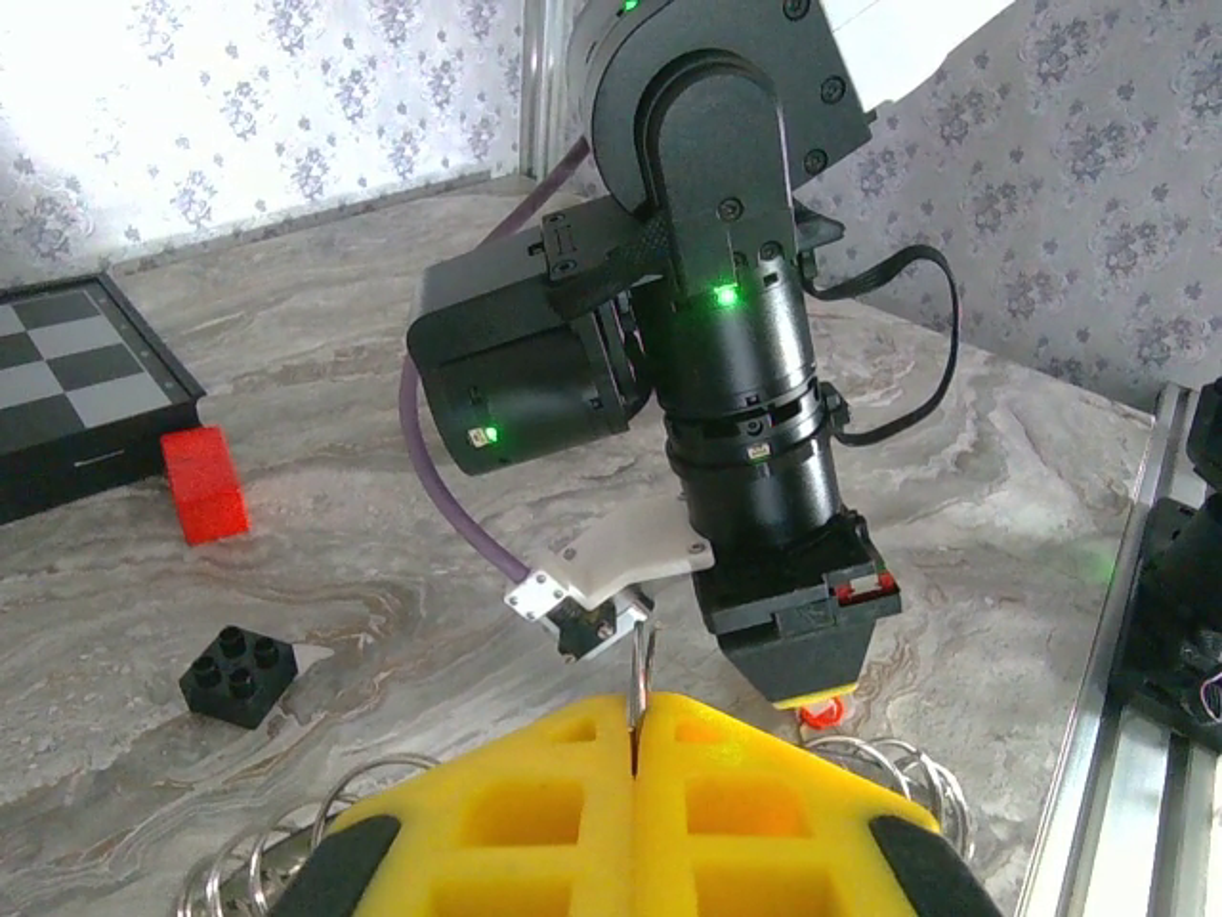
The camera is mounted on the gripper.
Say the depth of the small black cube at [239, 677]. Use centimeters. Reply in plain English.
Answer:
30.1 centimeters, roughly.
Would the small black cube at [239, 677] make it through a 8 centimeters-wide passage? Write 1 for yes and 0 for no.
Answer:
1
